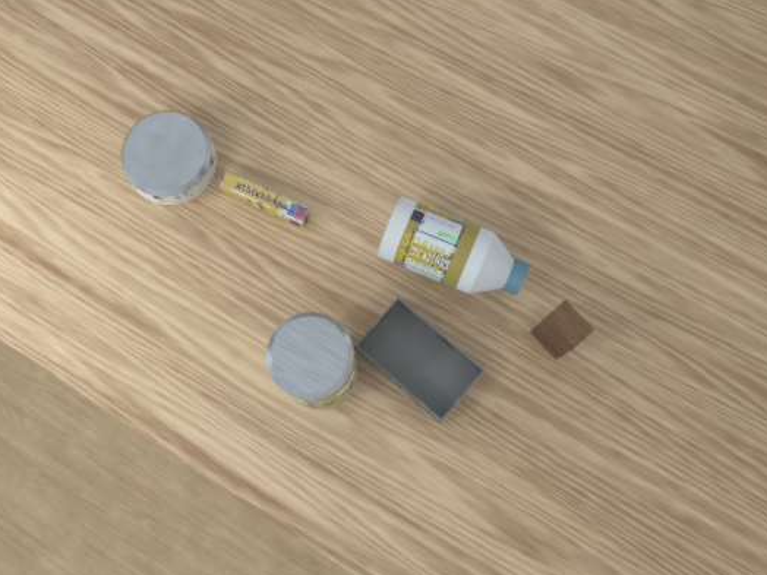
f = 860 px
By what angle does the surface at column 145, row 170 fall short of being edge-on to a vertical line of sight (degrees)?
about 90 deg
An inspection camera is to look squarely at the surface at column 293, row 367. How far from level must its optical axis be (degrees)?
about 90 deg
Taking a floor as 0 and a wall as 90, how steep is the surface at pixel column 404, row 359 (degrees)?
about 0 deg
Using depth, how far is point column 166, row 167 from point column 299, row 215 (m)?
about 0.130 meters
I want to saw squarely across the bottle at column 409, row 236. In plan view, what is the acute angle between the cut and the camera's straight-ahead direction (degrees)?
about 23 deg
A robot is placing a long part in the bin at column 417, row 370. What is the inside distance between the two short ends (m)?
about 0.094 meters
